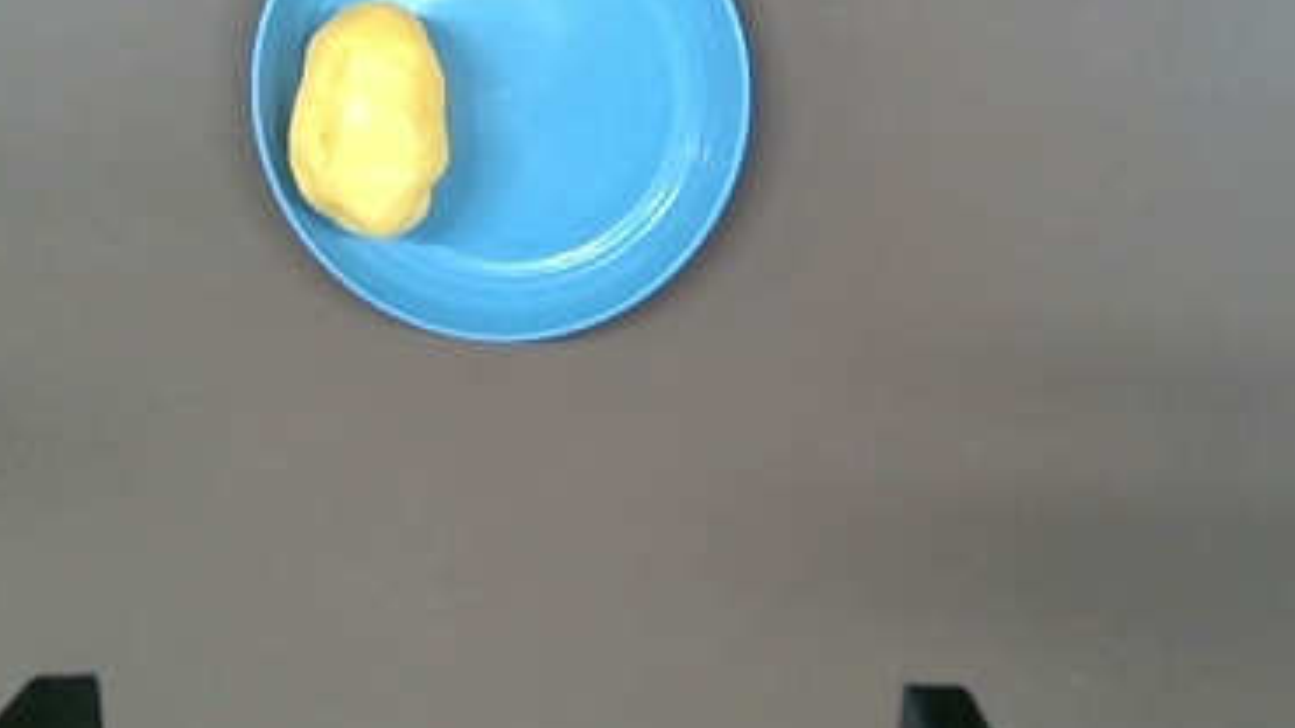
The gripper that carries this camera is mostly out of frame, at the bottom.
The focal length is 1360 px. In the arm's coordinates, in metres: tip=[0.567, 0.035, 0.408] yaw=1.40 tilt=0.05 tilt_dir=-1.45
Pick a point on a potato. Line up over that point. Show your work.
Potato: at (369, 117)
Going straight down, the gripper lands at: (613, 243)
Offset right in the picture ≈ -0.090 m
Offset up in the picture ≈ 0.055 m
Picture right, in the arm's axes = (cos(yaw), sin(yaw)) = (cos(1.40), sin(1.40)) = (0.170, 0.985)
Picture up, in the arm's axes = (-sin(yaw), cos(yaw)) = (-0.985, 0.170)
Move = offset right × picture right + offset up × picture up = -0.090 × (0.170, 0.985) + 0.055 × (-0.985, 0.170) = (-0.069, -0.079) m
Target = tip + move = (0.567, 0.035) + (-0.069, -0.079) = (0.498, -0.044) m
Length of the move = √((-0.069)² + (-0.079)²) = 0.105 m
Already lined up (within 0.02 m)? 0.105 ≥ 0.02, so no
